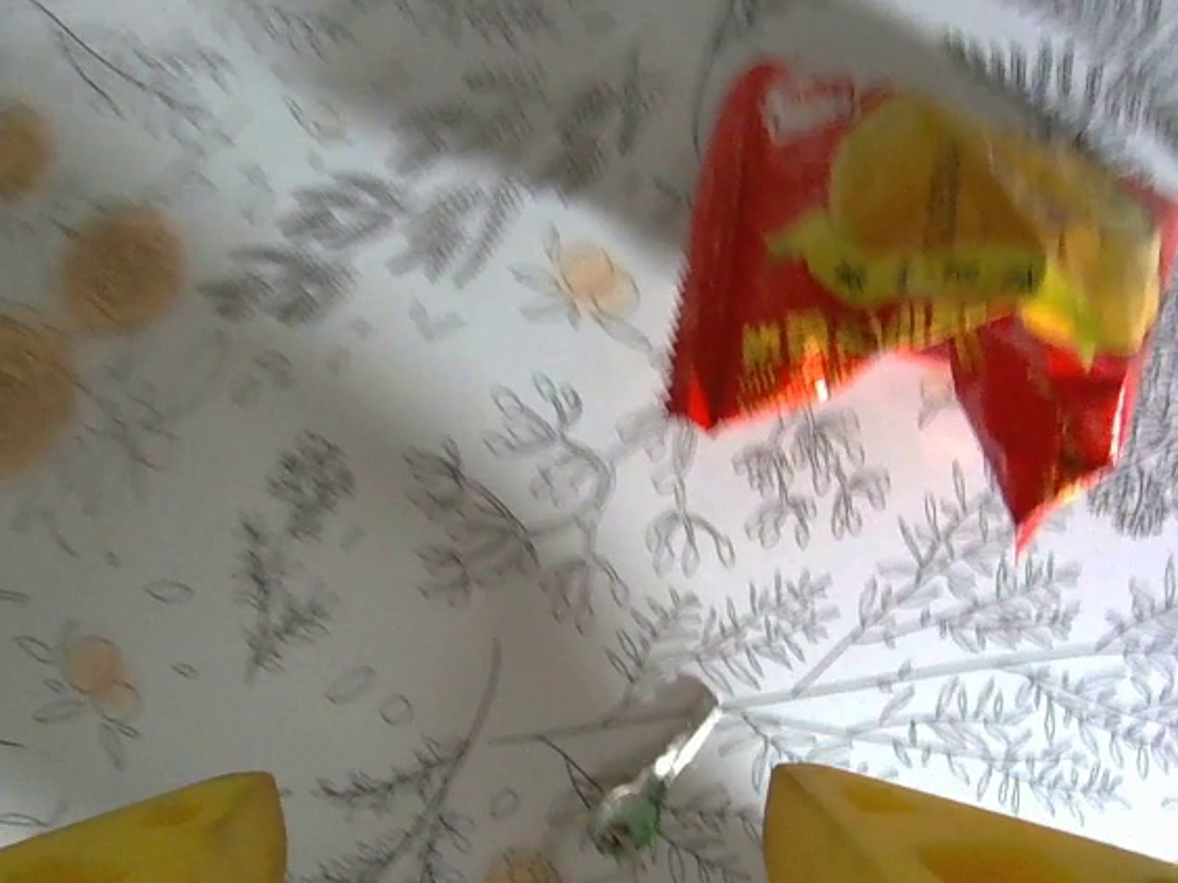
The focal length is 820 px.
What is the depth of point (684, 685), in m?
0.171
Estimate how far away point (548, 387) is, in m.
0.174
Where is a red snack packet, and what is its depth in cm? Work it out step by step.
Location: (907, 251)
Endpoints: (691, 223), (1139, 359)
Span in pixels = √((1139 - 691)² + (359 - 223)²) = 468 px
True span ≈ 7.7 cm
Distance from the camera = focal length · true span / span in pixels = 820 · 7.7 / 468 = 13.5 cm
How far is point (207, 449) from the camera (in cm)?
17.9
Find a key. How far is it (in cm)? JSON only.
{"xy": [652, 785], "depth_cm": 17.1}
